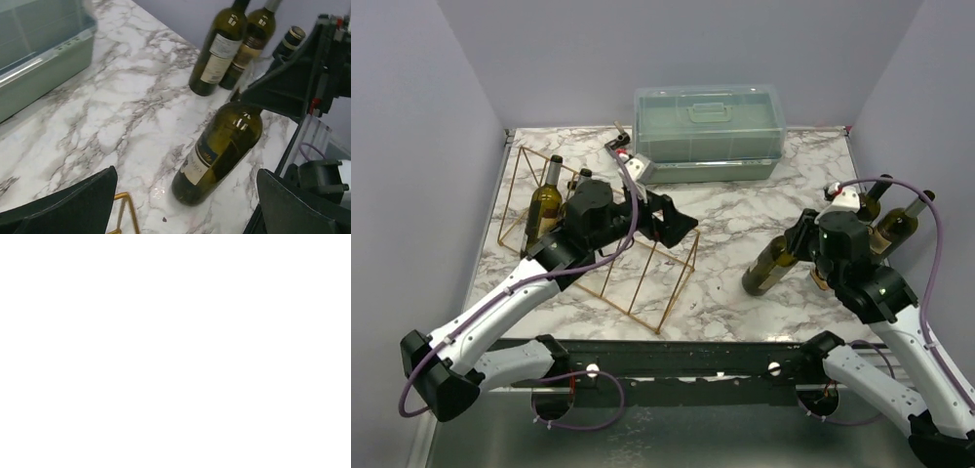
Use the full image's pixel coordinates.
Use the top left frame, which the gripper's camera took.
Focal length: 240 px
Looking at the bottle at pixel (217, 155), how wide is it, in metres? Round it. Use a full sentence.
To fit around the bottle at pixel (217, 155), the fingers should spread 0.07 metres.
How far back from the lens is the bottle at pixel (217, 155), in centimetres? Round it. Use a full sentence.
From the viewpoint of this photo, the bottle at pixel (217, 155) is 34 centimetres away.
